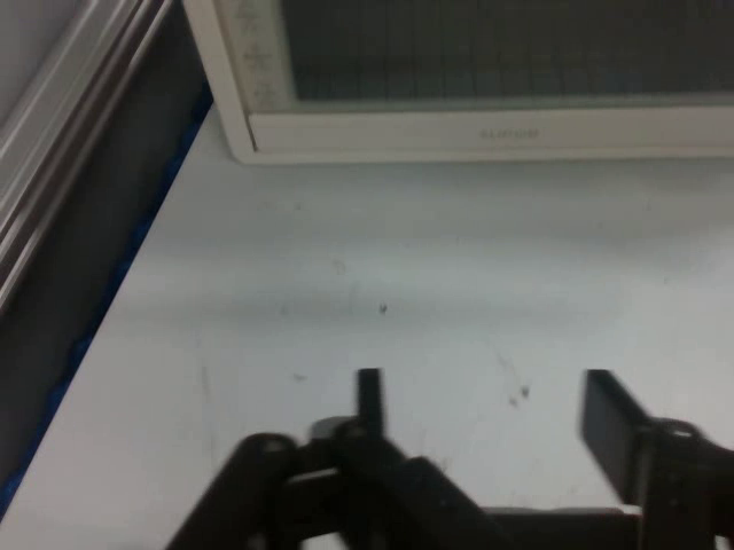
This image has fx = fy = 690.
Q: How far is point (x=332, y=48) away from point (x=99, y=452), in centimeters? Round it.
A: Roughly 31 cm.
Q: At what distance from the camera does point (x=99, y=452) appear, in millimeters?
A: 470 mm or so.
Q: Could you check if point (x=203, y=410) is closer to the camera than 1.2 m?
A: Yes.
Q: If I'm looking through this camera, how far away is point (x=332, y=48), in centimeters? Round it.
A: Looks like 47 cm.
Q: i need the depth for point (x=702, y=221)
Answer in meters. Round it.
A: Around 0.54 m.
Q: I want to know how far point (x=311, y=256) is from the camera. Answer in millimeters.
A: 533 mm.
